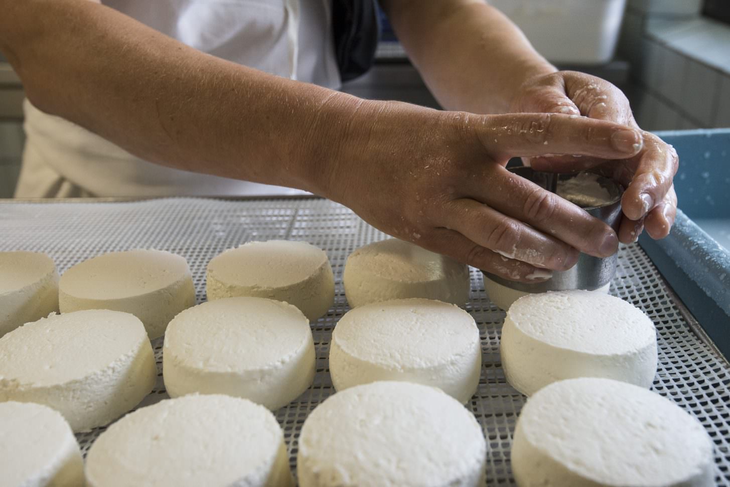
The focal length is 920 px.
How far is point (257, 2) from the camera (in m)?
0.72
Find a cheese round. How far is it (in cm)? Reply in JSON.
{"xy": [576, 340], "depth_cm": 50.0}
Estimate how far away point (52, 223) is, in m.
0.71
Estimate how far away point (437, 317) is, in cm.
52.7
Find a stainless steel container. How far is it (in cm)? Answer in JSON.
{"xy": [586, 264], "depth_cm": 55.3}
